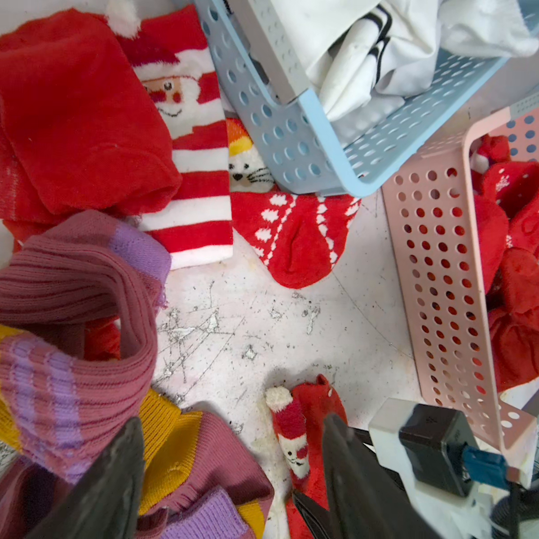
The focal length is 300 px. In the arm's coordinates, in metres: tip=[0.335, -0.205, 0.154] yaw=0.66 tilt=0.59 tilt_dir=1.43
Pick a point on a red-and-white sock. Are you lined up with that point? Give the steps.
Red-and-white sock: pixel (163, 43)
Where the gripper would land: (151, 324)
Gap right in the image ≈ 0.006 m
Gap up in the image ≈ 0.173 m
Image right, in the arm's axes = (cos(yaw), sin(yaw)) = (cos(0.66), sin(0.66)) = (0.790, 0.613)
Image up, in the arm's axes = (-sin(yaw), cos(yaw)) = (-0.613, 0.790)
Move = gap right × image right + gap up × image up = 0.006 × (0.790, 0.613) + 0.173 × (-0.613, 0.790) = (-0.101, 0.140) m
Target = tip + move = (0.335, -0.205) + (-0.101, 0.140) = (0.234, -0.065) m
Length of the move = √((-0.101)² + 0.140²) = 0.173 m
Lined up (within 0.02 m)? 0.173 ≥ 0.02, so no
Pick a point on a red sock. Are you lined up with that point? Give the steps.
Red sock: pixel (294, 227)
Where the gripper would land: (151, 324)
Gap right in the image ≈ 0.109 m
Gap up in the image ≈ 0.066 m
Image right, in the arm's axes = (cos(yaw), sin(yaw)) = (cos(0.66), sin(0.66)) = (0.790, 0.613)
Image up, in the arm's axes = (-sin(yaw), cos(yaw)) = (-0.613, 0.790)
Move = gap right × image right + gap up × image up = 0.109 × (0.790, 0.613) + 0.066 × (-0.613, 0.790) = (0.046, 0.119) m
Target = tip + move = (0.335, -0.205) + (0.046, 0.119) = (0.381, -0.086) m
Length of the move = √(0.046² + 0.119²) = 0.128 m
Lined up (within 0.02 m)? 0.128 ≥ 0.02, so no
